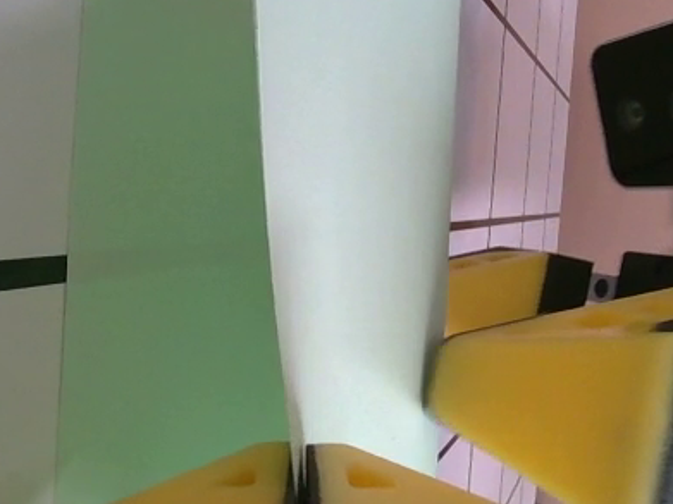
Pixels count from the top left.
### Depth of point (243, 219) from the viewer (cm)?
13.6 cm

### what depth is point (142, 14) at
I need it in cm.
10.3 cm

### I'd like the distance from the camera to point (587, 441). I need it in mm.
113 mm

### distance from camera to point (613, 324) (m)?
0.122 m

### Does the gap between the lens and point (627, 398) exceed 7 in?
No

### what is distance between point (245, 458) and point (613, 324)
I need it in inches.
2.8 in

